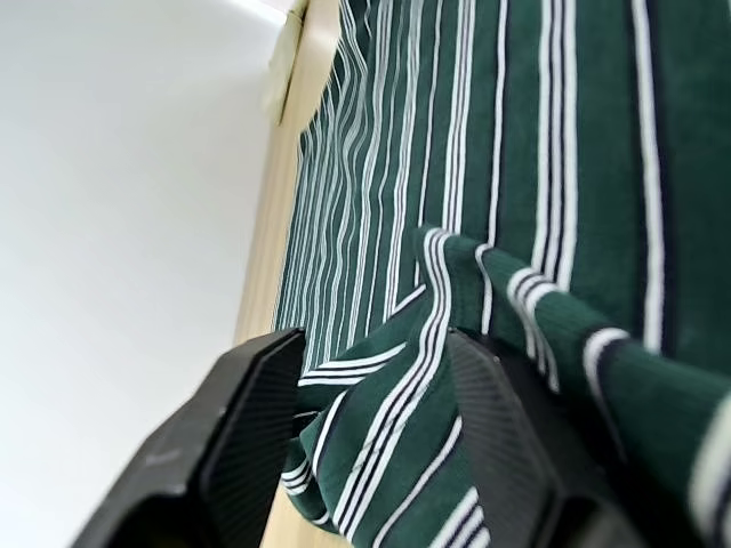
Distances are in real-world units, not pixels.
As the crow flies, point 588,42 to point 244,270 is 68 cm.
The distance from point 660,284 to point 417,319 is 8 cm.
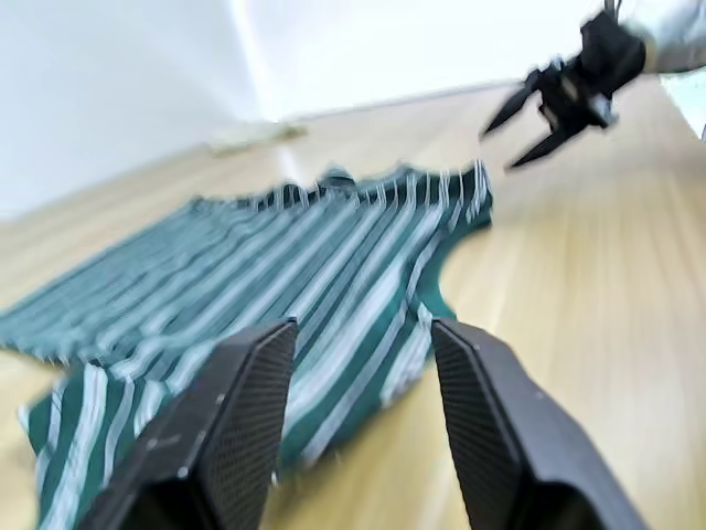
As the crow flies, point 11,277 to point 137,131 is 47 cm.
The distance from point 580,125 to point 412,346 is 26 cm.
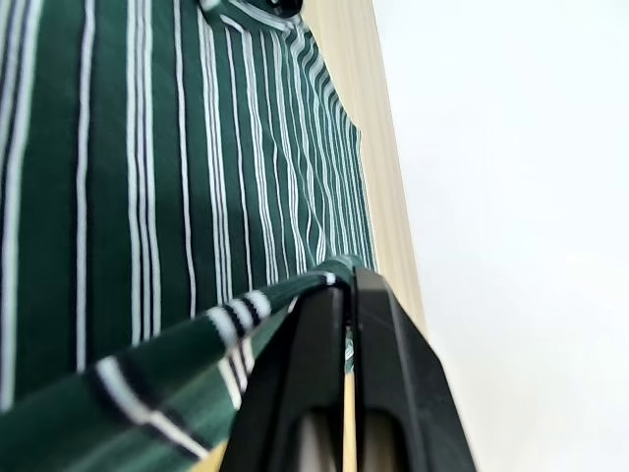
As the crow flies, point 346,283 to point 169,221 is 11 cm.
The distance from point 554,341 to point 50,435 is 71 cm.
